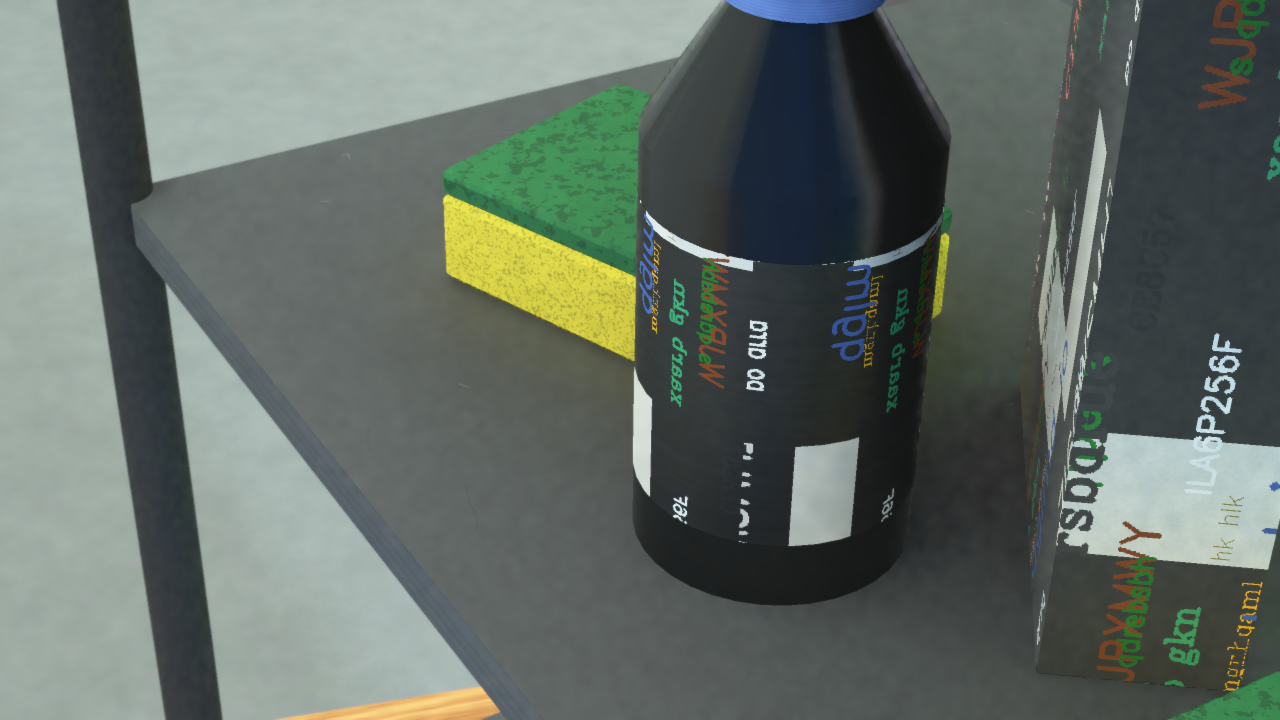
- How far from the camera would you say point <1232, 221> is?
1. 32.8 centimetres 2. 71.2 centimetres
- 1. 32.8 centimetres
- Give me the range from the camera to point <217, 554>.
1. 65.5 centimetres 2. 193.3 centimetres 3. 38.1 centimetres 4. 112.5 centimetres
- 2. 193.3 centimetres
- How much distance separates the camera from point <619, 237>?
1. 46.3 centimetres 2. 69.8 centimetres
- 1. 46.3 centimetres
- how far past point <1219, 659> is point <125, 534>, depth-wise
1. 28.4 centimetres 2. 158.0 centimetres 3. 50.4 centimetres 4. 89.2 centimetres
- 2. 158.0 centimetres
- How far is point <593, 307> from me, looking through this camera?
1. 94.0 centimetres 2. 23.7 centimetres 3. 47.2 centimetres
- 3. 47.2 centimetres
